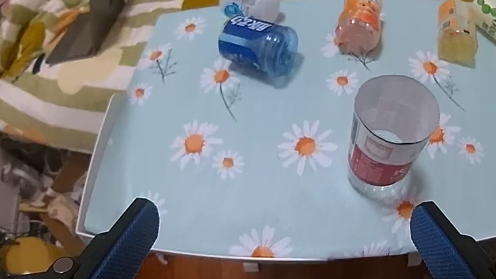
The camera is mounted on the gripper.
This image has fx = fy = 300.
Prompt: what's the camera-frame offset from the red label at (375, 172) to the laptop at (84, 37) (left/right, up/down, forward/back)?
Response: 73.3 cm to the left, 30.5 cm up and 54.9 cm forward.

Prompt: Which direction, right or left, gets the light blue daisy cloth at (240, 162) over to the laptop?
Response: Left.

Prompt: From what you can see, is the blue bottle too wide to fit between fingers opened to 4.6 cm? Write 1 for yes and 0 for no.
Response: 1

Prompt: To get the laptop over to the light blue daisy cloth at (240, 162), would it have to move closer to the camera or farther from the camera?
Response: Closer.

